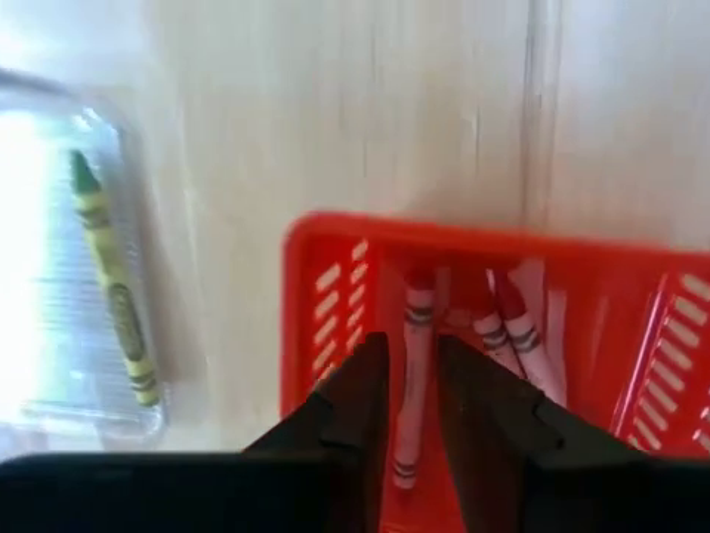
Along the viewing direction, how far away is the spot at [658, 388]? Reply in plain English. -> About 14.6 centimeters from the camera.
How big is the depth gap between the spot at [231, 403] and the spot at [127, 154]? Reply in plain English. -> Approximately 2.6 centimeters.
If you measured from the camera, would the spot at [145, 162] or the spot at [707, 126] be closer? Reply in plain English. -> the spot at [707, 126]
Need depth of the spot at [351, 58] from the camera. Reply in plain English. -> About 13.8 centimeters from the camera.
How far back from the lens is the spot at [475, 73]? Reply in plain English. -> I'd say 13.3 centimeters.
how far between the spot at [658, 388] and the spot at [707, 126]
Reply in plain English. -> I get 7.9 centimeters.
